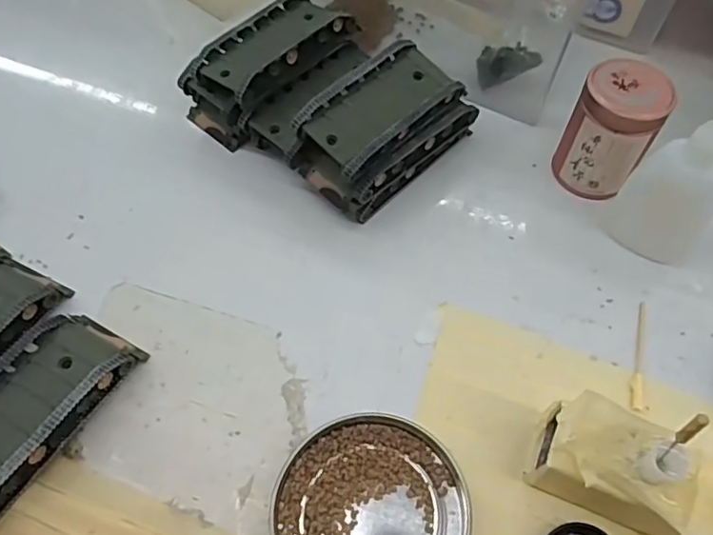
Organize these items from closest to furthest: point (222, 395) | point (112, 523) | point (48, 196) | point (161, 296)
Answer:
point (112, 523) → point (222, 395) → point (161, 296) → point (48, 196)

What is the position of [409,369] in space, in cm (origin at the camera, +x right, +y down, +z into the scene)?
(2.6, 4.9, 28.3)

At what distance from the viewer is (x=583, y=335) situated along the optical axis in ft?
0.966

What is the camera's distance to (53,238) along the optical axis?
32.3cm

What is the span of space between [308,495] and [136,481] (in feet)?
0.243

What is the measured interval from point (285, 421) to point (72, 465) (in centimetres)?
9.1

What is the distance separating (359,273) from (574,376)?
118 mm

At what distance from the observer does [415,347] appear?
28.9cm

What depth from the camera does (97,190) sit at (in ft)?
1.121

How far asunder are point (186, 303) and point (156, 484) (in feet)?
0.287

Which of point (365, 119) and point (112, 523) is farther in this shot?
point (365, 119)

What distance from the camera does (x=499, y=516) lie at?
0.246 metres

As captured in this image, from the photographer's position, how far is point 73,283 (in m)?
0.309

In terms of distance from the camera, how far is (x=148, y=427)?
269 mm

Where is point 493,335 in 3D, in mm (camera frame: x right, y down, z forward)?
(68, 34, 294)

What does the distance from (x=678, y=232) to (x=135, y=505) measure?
0.280m

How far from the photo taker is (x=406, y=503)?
252 mm

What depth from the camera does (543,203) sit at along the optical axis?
0.336 meters

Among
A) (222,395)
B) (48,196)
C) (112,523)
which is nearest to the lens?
(112,523)

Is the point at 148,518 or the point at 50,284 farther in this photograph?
the point at 50,284

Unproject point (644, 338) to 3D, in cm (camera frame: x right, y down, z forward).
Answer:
(14.5, 3.6, 29.4)

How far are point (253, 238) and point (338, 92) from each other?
90 mm

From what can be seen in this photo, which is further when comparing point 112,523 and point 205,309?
point 205,309
